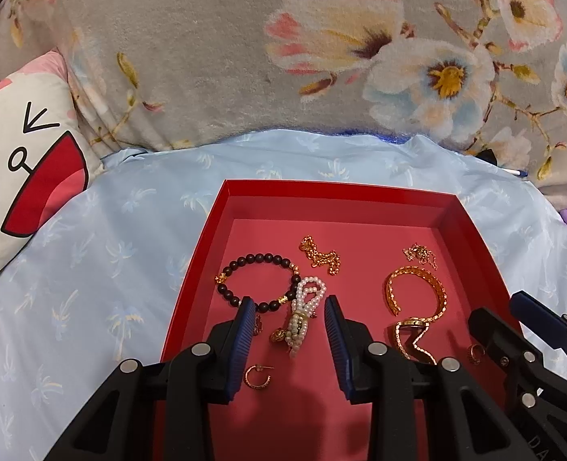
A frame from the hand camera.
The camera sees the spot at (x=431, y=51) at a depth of 228 millimeters.
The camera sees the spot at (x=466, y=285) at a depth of 188 millimeters.
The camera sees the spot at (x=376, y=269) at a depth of 214 millimeters.
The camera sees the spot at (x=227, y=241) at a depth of 236 millimeters.
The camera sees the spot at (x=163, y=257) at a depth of 221 millimeters.
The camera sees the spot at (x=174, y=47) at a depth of 253 millimeters.
